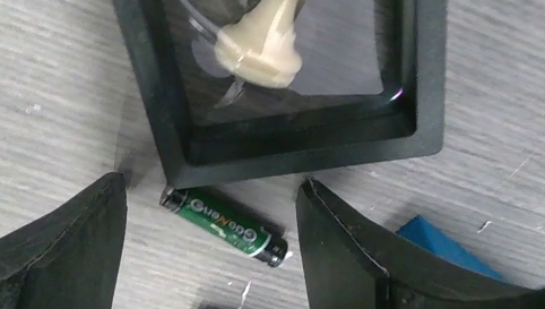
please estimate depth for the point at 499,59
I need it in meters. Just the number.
0.133
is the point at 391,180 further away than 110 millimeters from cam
Yes.
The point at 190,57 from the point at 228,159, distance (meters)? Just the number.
0.028
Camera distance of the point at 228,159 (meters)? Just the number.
0.126
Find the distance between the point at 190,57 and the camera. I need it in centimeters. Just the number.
12.2
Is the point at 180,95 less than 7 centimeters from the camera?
No.
